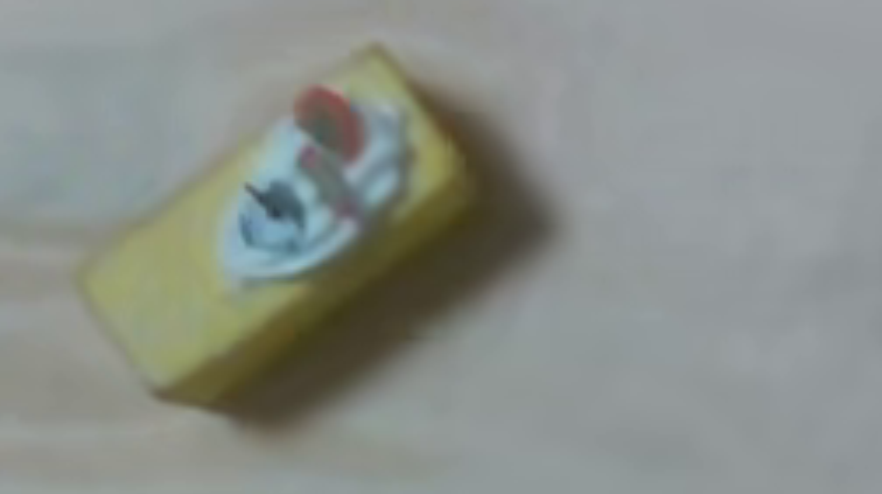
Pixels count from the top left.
Can I get the width of the little yellow cake slice at x=358, y=173?
Answer:
3.2 cm or so.
How much distance separates the camera from the little yellow cake slice at x=358, y=173?
Answer:
33.6 cm, roughly.
Whats the length of the little yellow cake slice at x=358, y=173
Answer:
Maybe 6.3 cm.
